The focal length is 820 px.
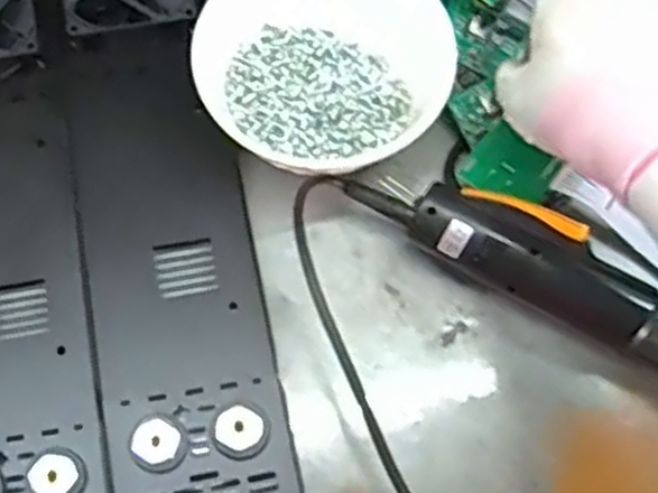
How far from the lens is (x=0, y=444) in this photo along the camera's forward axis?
418 mm

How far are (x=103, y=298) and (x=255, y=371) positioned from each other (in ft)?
0.316

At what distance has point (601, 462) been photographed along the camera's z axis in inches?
17.95

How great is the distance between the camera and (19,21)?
500 millimetres

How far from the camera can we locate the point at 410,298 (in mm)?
478

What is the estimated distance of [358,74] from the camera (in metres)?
0.511

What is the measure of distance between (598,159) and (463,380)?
0.148 meters

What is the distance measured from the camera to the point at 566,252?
17.86 inches

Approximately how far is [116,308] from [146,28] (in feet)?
0.593

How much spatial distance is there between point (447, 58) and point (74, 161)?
22.6 cm

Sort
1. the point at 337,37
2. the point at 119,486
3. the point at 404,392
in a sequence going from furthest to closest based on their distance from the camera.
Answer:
the point at 337,37 → the point at 404,392 → the point at 119,486

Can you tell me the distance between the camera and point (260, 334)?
454 millimetres

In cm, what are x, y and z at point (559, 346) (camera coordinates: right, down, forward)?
(12.5, 5.6, 47.2)

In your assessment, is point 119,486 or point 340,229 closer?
point 119,486

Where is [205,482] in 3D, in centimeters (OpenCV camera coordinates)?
(-6.4, 12.3, 41.9)

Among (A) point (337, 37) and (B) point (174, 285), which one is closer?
(B) point (174, 285)

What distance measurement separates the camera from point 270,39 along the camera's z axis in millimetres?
510

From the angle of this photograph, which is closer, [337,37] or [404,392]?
[404,392]

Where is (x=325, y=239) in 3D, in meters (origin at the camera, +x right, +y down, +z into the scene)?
(-0.003, -0.004, 0.487)

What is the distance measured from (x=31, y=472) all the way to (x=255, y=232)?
182 millimetres

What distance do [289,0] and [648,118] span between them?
0.794 ft

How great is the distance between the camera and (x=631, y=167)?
0.359m

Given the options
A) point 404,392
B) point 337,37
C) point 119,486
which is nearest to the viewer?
point 119,486
